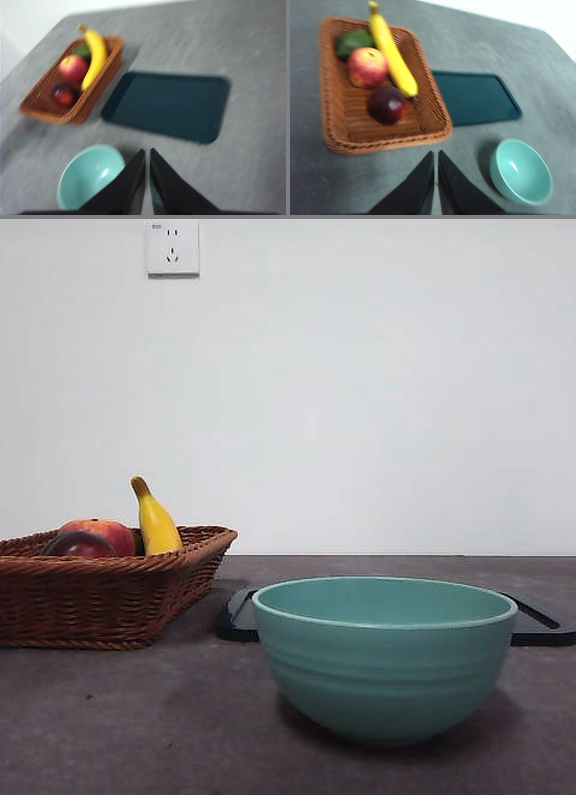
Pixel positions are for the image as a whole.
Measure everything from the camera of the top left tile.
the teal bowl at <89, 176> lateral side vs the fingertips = left
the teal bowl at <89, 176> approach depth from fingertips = 19.9 centimeters
